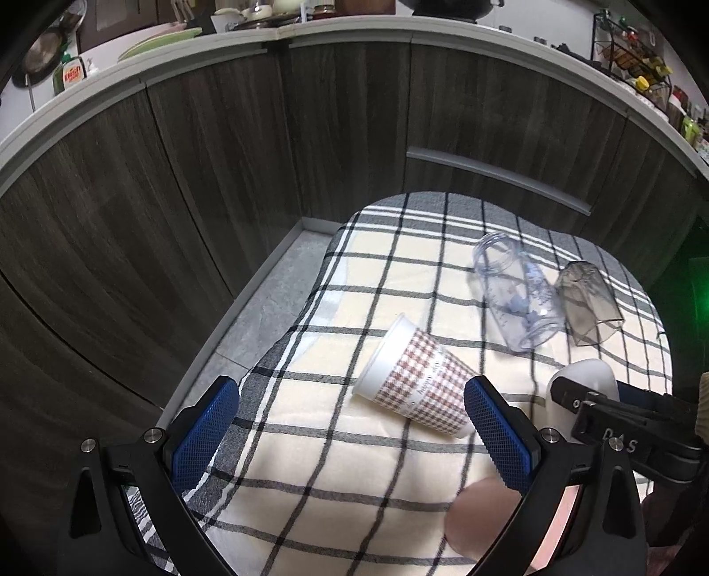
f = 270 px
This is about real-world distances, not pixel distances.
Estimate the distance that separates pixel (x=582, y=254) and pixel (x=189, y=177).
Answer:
About 30.8 inches
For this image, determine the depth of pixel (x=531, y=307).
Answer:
About 8.0 inches
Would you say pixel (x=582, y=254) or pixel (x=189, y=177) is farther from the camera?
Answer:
Pixel (x=189, y=177)
